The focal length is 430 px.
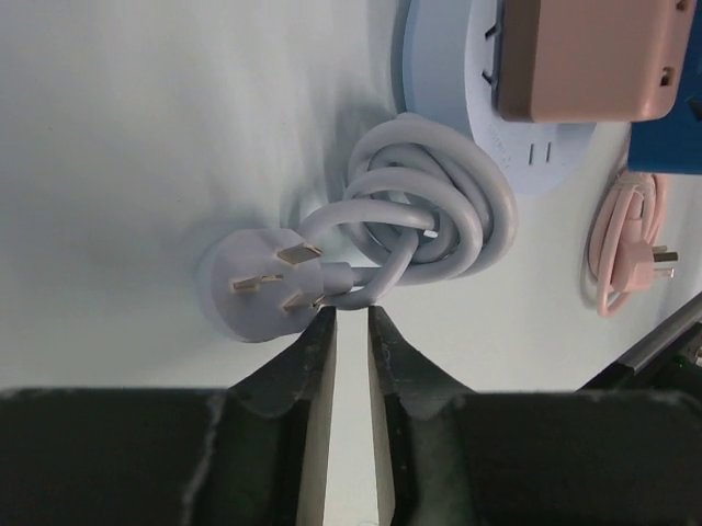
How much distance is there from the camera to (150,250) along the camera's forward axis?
0.124 metres

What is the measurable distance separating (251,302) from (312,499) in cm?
6.6

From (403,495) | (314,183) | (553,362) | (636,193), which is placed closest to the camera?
(403,495)

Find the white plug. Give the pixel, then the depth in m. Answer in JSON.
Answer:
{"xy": [255, 287], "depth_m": 0.129}

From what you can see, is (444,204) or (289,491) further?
(444,204)

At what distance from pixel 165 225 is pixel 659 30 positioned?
0.463 ft

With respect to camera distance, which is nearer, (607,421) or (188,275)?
(607,421)

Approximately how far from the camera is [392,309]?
7.52 inches

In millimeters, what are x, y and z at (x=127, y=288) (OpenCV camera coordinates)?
(-65, 8, 123)

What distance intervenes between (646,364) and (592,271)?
0.229m

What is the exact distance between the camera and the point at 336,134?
149mm

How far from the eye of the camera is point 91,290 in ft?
0.386

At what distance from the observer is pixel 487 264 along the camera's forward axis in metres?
0.142

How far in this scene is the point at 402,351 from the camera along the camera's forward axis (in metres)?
0.101

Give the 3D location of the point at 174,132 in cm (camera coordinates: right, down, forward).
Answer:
(-5.0, -3.6, 11.9)

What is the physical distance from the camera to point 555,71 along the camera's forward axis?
125 mm

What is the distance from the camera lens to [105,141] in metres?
0.110

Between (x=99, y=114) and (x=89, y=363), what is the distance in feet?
0.227
